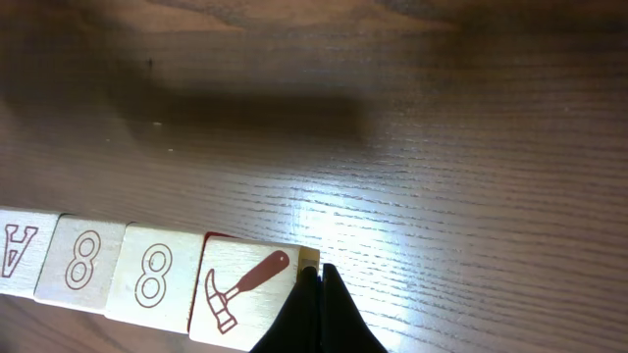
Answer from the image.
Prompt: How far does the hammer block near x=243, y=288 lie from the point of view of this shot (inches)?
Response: ~3.8 inches.

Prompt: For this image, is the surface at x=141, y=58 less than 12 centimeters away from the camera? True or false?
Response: False.

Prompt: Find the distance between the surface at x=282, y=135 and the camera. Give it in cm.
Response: ~16.9 centimeters.

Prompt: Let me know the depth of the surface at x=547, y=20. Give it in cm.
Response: ~12.3 centimeters.

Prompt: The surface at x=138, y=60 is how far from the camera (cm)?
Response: ~18.3 centimeters.

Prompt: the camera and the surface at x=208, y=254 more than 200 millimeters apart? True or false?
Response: False.

